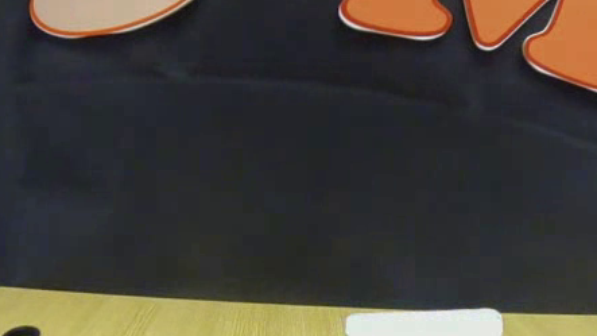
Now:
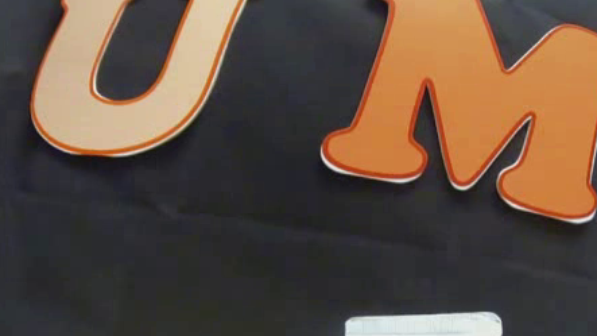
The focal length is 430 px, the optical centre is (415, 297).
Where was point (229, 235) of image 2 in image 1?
[242, 94]
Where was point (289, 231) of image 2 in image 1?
[305, 88]
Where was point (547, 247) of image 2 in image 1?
[573, 114]
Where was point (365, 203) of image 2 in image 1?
[385, 59]
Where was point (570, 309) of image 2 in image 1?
[594, 183]
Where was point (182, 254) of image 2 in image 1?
[192, 117]
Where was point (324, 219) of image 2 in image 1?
[342, 75]
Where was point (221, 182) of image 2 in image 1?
[235, 43]
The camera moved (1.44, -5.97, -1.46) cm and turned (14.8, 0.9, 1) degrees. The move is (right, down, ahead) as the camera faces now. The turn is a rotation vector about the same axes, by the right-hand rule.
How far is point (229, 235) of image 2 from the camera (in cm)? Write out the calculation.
Match in image 1: (242, 94)
Lens distortion: too large to triangulate
Estimated depth: about 47.7 cm
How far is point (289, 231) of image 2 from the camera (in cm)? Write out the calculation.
Match in image 1: (305, 88)
Lens distortion: too large to triangulate
Estimated depth: about 49.2 cm
